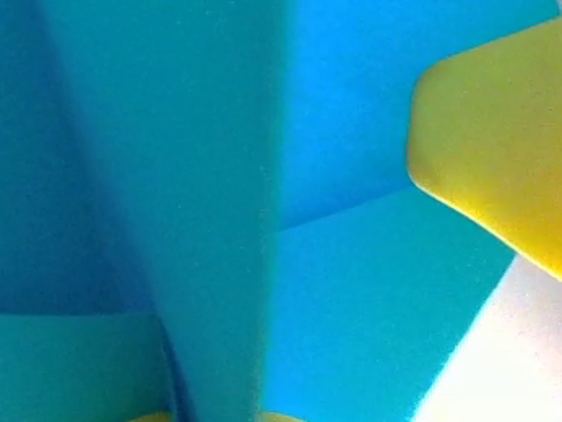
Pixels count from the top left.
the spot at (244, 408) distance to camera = 9.0 cm
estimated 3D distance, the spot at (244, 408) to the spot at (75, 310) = 3.1 cm
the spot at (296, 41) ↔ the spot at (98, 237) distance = 4.7 cm
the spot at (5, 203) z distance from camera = 8.9 cm
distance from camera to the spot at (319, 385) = 13.0 cm
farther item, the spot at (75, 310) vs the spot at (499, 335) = the spot at (499, 335)
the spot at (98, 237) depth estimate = 9.8 cm
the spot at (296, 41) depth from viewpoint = 11.0 cm
